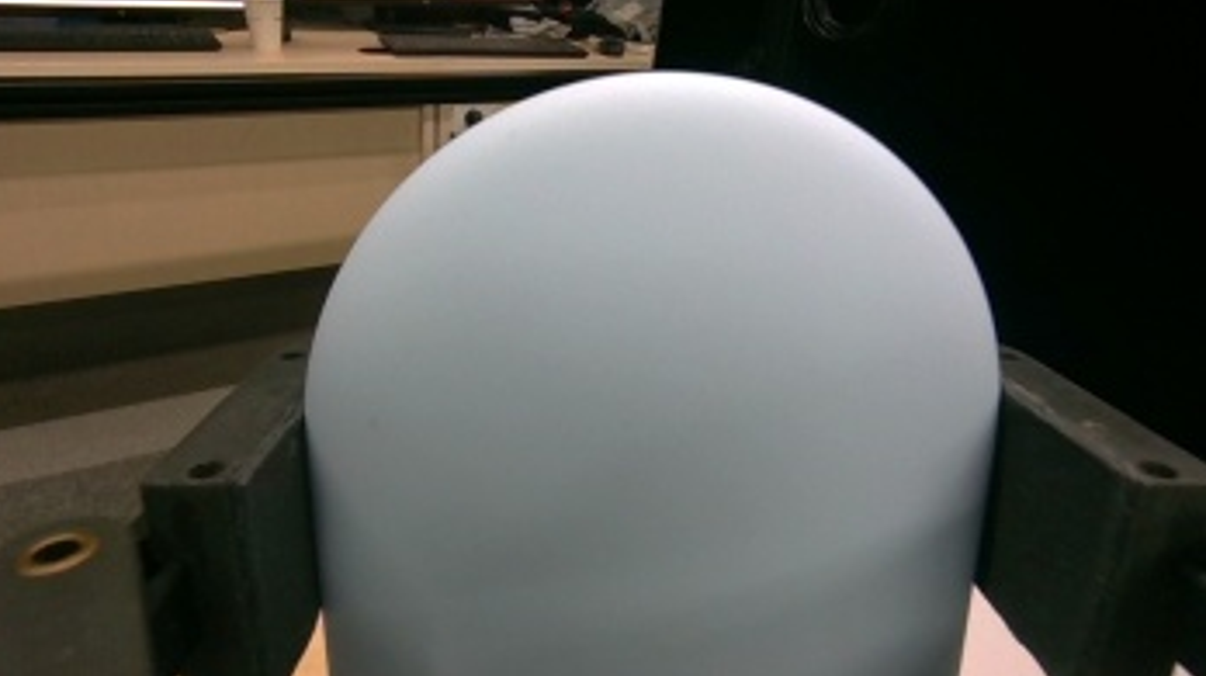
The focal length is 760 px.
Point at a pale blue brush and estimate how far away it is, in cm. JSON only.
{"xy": [649, 428], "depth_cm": 7.0}
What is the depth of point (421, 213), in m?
0.075
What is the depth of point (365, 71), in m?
1.006
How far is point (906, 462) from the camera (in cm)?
7.4
